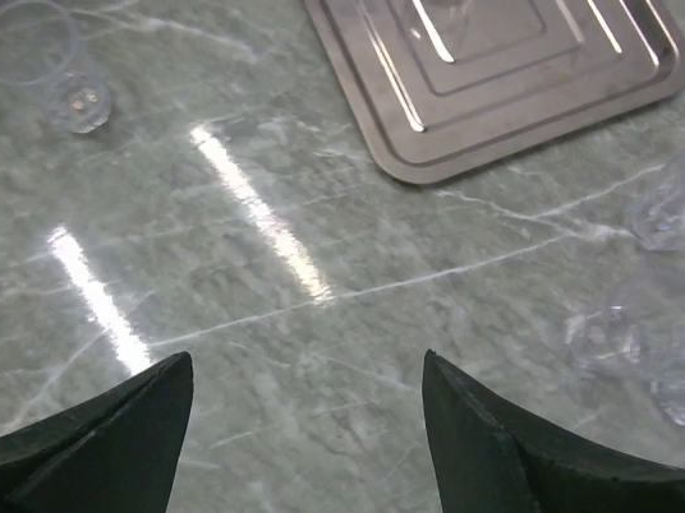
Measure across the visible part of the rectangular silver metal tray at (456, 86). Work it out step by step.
Actual size: about 24.7 cm
Edge pixels: (345, 91), (675, 91)
Apparent size = 675 - 345 = 330 px
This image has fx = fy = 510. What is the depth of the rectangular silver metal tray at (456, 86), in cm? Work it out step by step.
Distance from the camera = focal length * actual size / apparent size = 510 * 24.7 / 330 = 38.2 cm
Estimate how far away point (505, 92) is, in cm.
38.4
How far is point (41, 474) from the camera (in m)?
0.07
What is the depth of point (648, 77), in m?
0.38
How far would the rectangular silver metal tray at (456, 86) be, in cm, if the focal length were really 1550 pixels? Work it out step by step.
Distance from the camera = focal length * actual size / apparent size = 1550 * 24.7 / 330 = 116.0 cm
